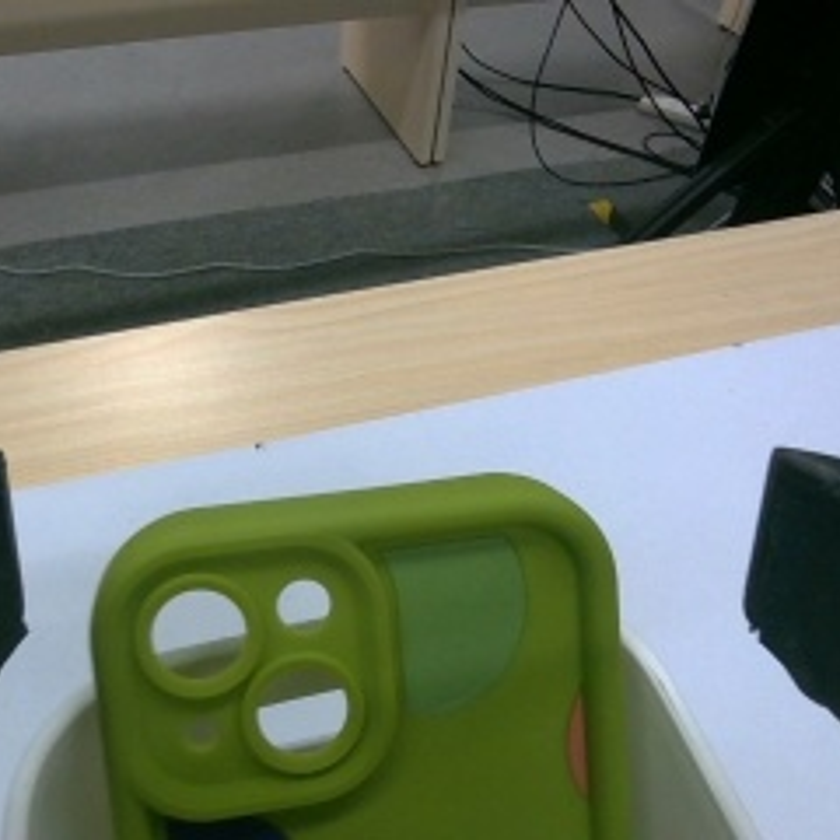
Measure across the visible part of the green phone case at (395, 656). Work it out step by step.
Actual size ~ 7.7 cm
Edges: (92, 656), (624, 656)
Size in the image = 624 - 92 = 532 px
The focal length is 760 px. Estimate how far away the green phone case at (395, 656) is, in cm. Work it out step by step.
Depth = focal length * actual size / size in the image = 760 * 7.7 / 532 = 11.0 cm
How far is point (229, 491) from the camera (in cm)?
25.8
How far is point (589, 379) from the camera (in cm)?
30.1
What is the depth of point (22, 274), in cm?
143.5
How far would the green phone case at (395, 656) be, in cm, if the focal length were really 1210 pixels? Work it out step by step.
Depth = focal length * actual size / size in the image = 1210 * 7.7 / 532 = 17.5 cm
